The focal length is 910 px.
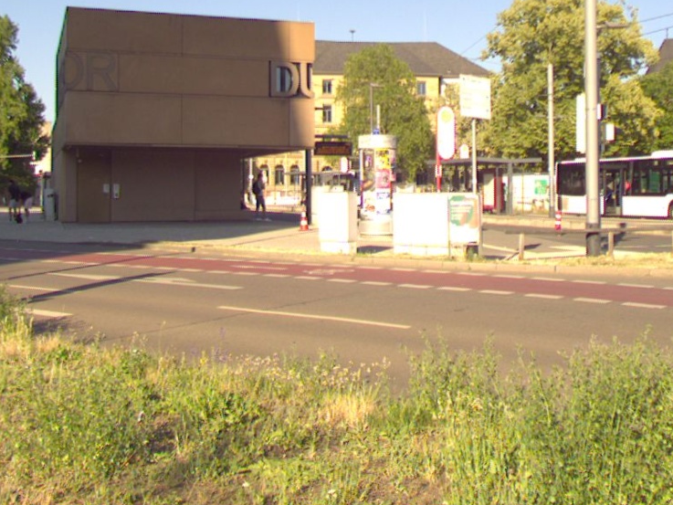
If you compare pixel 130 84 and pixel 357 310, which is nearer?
pixel 357 310

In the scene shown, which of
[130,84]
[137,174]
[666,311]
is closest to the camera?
[666,311]

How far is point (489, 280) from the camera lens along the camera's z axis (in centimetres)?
1427

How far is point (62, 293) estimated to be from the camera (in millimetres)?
13744

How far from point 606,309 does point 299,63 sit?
24.6 m

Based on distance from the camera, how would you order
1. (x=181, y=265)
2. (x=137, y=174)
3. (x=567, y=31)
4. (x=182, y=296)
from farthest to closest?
1. (x=567, y=31)
2. (x=137, y=174)
3. (x=181, y=265)
4. (x=182, y=296)

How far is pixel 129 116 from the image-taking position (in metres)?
32.2

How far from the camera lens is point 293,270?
652 inches

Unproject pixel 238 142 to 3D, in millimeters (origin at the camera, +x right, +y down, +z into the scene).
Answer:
(-3643, -3951, 33524)

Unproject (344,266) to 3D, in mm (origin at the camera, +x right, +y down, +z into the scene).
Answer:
(146, 237, 17575)

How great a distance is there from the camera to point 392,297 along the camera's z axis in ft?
40.9

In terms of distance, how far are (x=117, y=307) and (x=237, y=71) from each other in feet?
74.1

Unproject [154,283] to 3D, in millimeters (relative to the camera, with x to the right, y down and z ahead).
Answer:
(-2910, 474, 14742)

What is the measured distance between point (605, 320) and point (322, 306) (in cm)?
353

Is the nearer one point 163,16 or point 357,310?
point 357,310

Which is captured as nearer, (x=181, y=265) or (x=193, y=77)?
(x=181, y=265)

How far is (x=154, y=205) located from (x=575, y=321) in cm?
2793

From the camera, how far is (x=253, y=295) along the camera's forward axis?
1297 cm

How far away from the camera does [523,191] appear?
63.1 meters

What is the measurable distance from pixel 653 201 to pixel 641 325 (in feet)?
99.3

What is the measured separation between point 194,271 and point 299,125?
59.7ft

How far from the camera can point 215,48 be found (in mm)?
33036

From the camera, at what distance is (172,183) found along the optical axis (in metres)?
36.3
